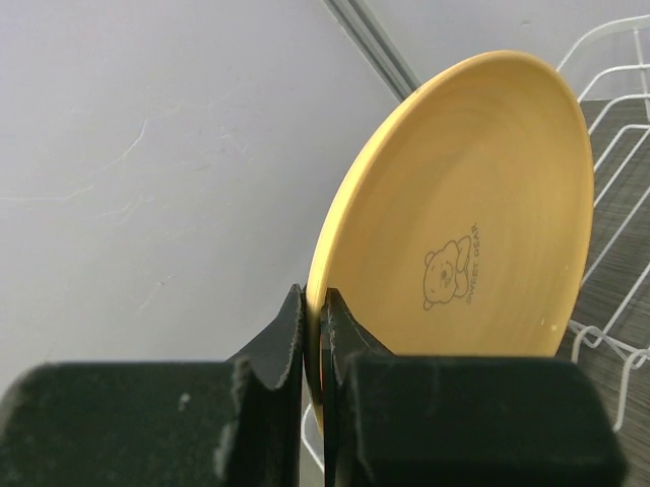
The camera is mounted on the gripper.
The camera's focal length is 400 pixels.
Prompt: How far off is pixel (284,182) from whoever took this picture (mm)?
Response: 555 mm

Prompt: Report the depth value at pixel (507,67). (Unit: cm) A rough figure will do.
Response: 16 cm

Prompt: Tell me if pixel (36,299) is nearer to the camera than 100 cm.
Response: yes

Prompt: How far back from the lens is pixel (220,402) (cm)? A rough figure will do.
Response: 3 cm

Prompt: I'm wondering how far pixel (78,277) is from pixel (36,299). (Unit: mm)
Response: 49 mm

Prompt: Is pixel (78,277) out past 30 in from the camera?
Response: no

